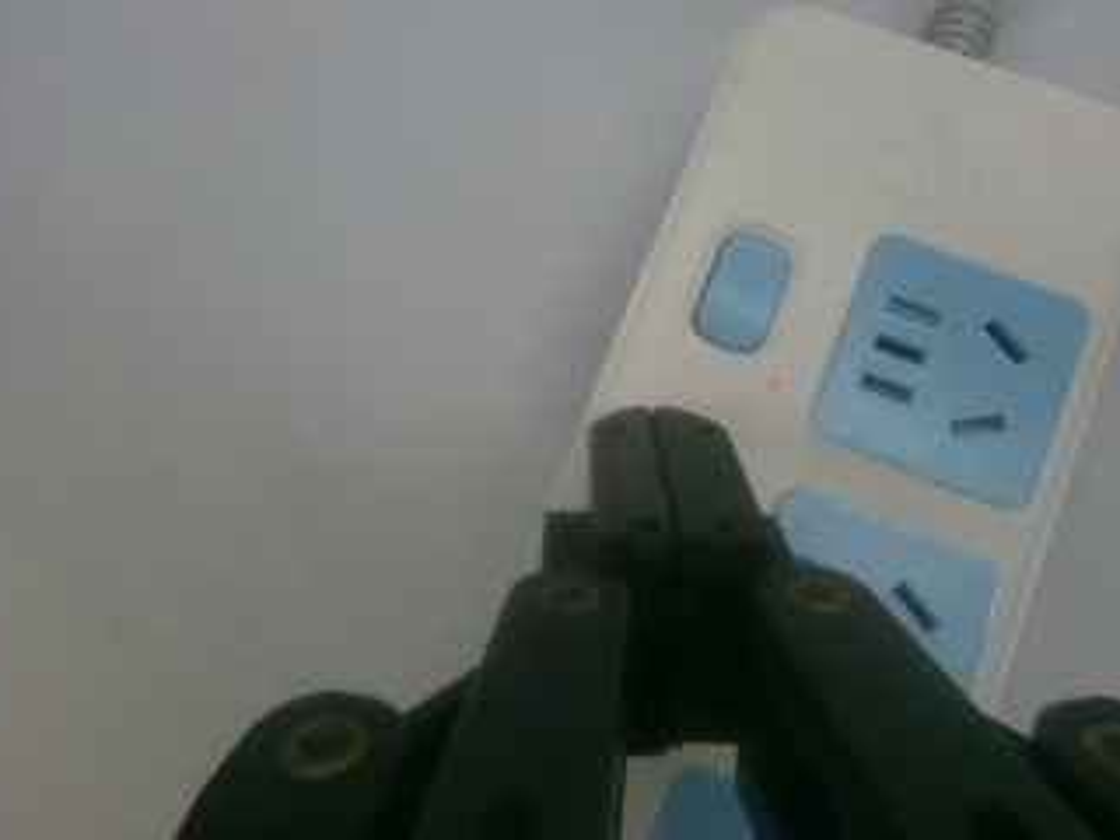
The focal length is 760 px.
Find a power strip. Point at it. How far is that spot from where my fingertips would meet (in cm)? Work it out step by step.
Where the fingertips would meet: pixel (643, 464), depth ≈ 11.2 cm
Power strip: pixel (876, 313), depth ≈ 11.7 cm
Forward = object depth - fingertip depth = 11.7 - 11.2 = 0.5 cm
Right of the fingertips ≈ 3.6 cm
Down from the fingertips ≈ -2.3 cm
Total distance = √(forward² + right² + down²) = √(0.5² + 3.6² + (-2.3)²) = 4.3 cm
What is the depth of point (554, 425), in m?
0.146
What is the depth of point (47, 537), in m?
0.146
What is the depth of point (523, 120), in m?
0.155
